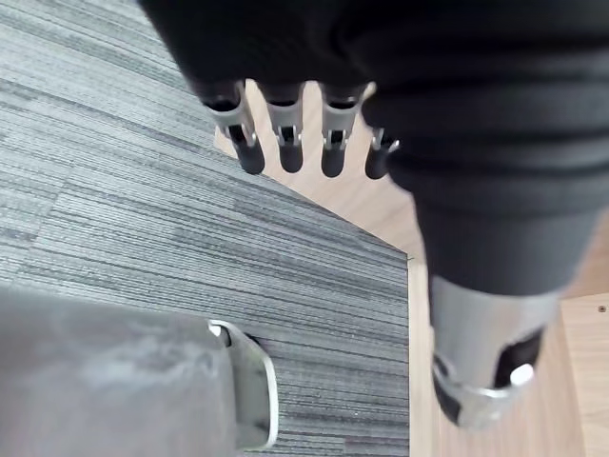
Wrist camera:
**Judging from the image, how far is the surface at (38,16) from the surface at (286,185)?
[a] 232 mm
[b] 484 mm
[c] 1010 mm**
b

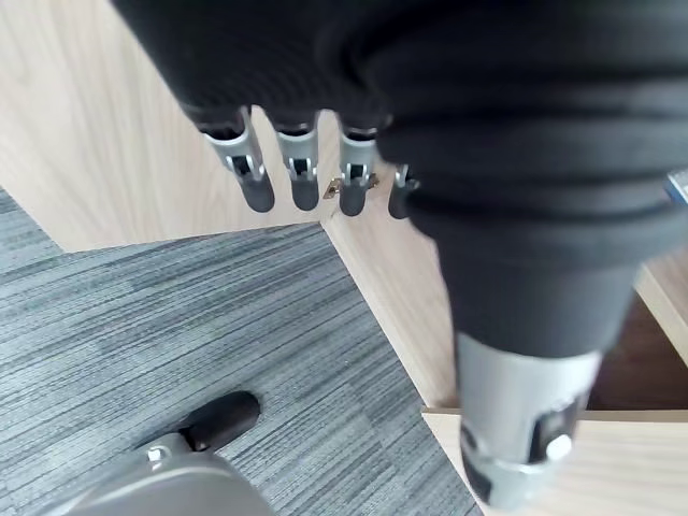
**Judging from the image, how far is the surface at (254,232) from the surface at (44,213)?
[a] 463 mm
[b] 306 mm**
b

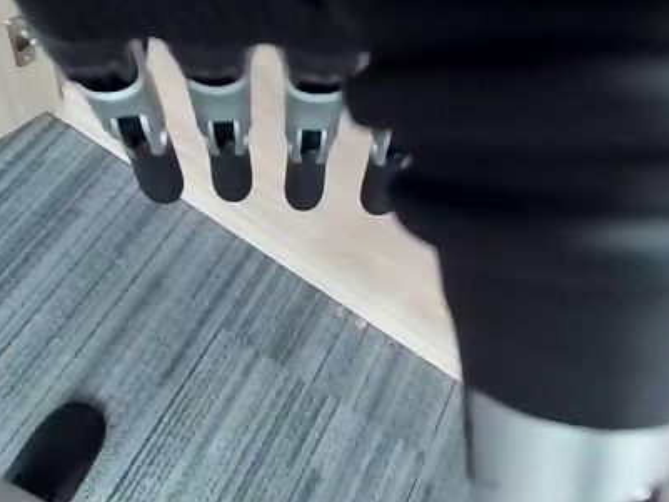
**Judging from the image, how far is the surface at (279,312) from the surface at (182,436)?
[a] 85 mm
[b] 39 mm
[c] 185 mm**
c

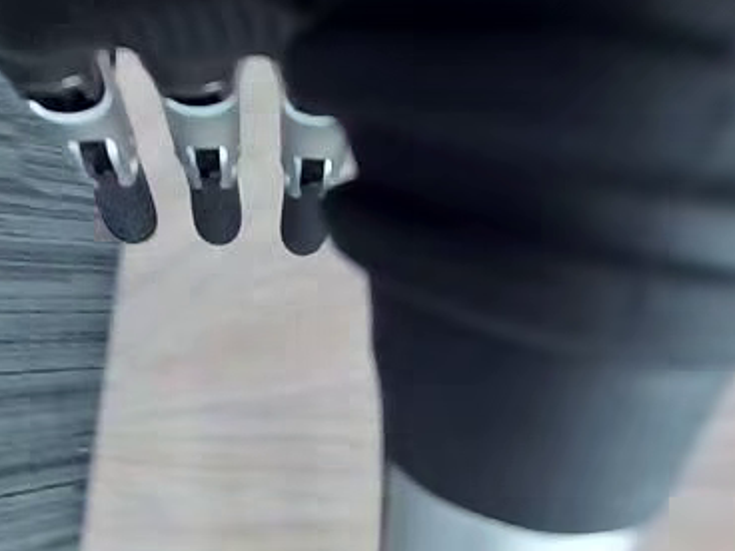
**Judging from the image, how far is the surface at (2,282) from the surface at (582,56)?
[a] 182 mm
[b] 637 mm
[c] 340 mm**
b

